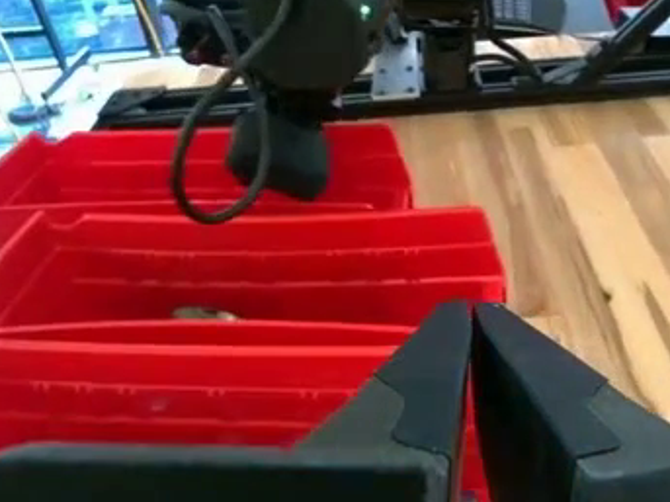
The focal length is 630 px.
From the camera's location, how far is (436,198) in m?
0.548

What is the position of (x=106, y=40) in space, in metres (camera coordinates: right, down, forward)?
(-1.163, -1.088, 3.361)

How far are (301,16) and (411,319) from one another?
0.649 feet

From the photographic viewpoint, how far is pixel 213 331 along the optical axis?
1.044 ft

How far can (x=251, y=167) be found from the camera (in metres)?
0.376

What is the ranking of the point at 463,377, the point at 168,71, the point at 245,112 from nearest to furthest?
the point at 463,377
the point at 245,112
the point at 168,71

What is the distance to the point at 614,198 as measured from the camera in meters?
0.513

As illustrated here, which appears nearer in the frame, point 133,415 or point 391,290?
point 133,415

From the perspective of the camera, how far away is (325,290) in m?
0.403

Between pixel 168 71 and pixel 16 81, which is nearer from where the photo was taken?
pixel 168 71

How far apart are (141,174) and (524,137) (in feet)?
1.162

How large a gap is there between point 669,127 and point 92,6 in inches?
128.67

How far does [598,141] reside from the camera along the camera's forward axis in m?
0.583

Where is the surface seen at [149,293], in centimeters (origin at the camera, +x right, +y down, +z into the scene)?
(-11.7, 2.7, 42.5)

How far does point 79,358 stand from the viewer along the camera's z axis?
32.2 cm

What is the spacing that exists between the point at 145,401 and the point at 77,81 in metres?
3.445

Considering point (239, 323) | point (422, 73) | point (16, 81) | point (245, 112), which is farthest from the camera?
point (16, 81)

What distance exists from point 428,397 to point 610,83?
0.659 meters

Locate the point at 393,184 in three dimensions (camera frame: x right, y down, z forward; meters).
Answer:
(0.044, -0.048, 0.457)

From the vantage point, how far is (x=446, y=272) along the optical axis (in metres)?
0.387

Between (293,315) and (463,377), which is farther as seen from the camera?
(293,315)

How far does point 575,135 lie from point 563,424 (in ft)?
1.939

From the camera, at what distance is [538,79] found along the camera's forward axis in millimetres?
646
